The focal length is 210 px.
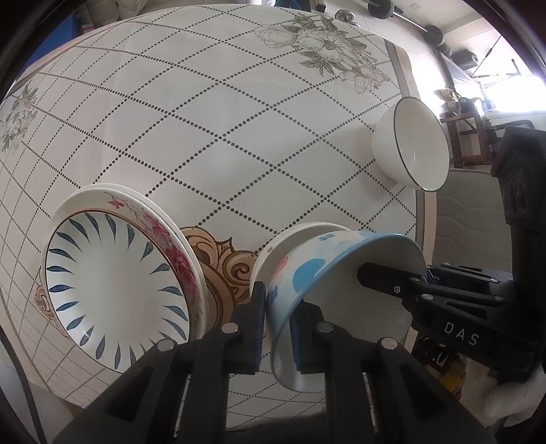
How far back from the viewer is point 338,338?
69 mm

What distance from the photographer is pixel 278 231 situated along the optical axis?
0.698 feet

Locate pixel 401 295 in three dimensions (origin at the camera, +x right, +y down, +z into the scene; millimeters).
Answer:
(83, 41, 114)

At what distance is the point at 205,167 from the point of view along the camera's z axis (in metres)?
0.187

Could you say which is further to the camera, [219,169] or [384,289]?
[219,169]

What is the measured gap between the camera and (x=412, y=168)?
0.242 metres

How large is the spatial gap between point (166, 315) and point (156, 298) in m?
0.019

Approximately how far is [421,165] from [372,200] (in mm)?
100

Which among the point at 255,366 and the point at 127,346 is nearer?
the point at 255,366

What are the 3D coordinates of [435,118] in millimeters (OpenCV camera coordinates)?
(204, -145, 176)

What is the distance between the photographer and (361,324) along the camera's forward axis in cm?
14.7

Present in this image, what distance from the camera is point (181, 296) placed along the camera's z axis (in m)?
0.162

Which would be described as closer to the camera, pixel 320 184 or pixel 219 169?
pixel 219 169

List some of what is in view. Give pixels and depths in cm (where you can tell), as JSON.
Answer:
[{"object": "blue-patterned bowl", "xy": [307, 273], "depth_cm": 9.2}, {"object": "round table", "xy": [238, 136], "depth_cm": 19.0}, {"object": "plain white bowl", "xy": [290, 235]}]

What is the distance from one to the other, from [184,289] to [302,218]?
0.134 metres

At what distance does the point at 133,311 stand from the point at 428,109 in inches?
16.11

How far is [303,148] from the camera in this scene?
206 mm

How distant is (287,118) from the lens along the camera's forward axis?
19.8 cm
